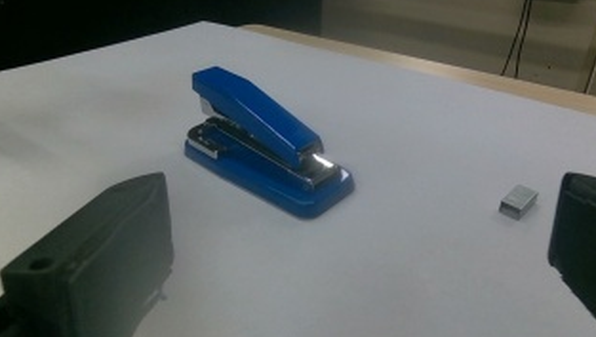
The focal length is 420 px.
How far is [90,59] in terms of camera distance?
1.746 ft

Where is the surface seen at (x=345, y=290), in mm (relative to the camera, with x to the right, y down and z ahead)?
(23, 59, 201)

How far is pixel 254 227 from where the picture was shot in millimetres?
244

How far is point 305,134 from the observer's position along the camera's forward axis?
0.257 m

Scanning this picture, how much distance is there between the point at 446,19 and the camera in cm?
142.4

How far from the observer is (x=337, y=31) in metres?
1.697

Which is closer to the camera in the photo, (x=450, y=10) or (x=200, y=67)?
(x=200, y=67)

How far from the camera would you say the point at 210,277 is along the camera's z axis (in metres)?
0.213

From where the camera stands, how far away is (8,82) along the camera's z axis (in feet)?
1.537

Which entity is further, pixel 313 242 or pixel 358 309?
pixel 313 242

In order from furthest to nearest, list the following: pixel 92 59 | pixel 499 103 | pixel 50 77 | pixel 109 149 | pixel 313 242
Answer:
pixel 92 59
pixel 50 77
pixel 499 103
pixel 109 149
pixel 313 242

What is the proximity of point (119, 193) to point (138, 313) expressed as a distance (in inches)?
0.83

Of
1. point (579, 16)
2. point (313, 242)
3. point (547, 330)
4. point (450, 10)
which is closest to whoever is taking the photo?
point (547, 330)

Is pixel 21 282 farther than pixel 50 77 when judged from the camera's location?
No

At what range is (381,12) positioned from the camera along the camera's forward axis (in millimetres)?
1552

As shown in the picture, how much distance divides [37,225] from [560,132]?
1.242ft

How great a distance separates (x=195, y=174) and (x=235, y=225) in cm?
6.8

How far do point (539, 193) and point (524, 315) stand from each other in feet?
0.338

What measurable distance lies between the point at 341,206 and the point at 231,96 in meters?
0.102

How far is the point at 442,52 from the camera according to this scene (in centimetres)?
148.0

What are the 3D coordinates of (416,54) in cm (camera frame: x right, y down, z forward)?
(45.1, -43.5, 154.4)

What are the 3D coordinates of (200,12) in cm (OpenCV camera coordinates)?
(-23.7, -38.4, 102.4)

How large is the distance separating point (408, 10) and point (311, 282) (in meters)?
1.484
